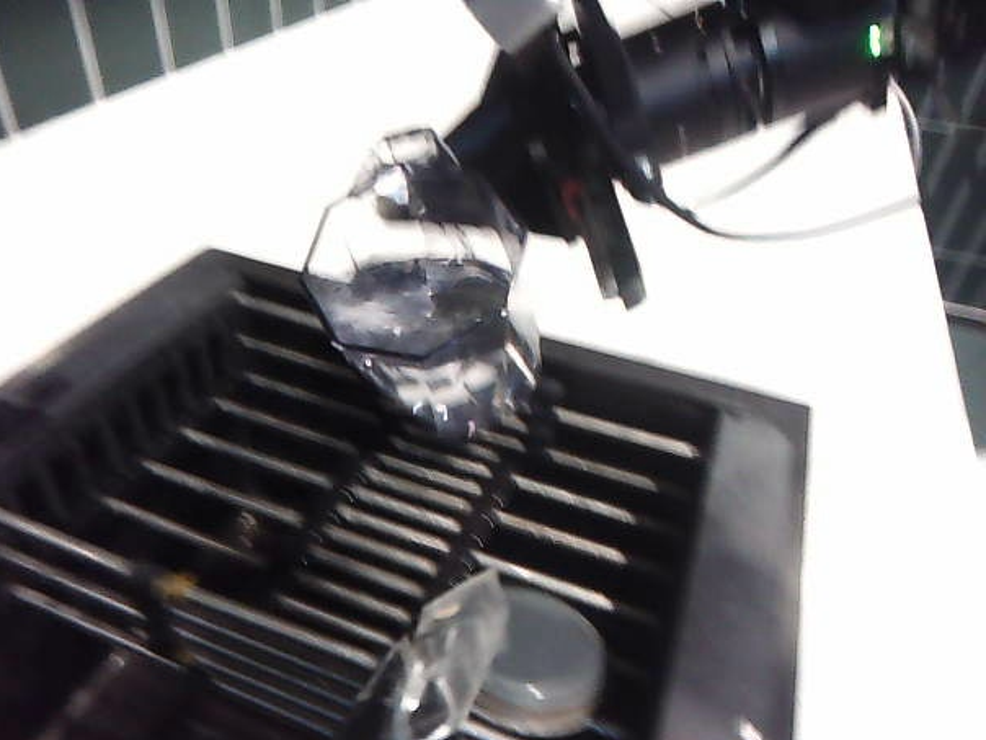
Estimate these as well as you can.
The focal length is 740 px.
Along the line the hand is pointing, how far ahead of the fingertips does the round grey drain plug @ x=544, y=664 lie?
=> approx. 16.4 cm
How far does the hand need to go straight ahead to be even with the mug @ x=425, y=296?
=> approx. 18.2 cm
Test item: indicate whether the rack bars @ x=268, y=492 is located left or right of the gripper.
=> left
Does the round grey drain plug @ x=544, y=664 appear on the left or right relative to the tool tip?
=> right
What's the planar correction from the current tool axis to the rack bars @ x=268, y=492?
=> 11.5 cm to the left / 18.0 cm down
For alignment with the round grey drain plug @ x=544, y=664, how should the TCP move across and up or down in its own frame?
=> 3.7 cm to the right / 18.3 cm down
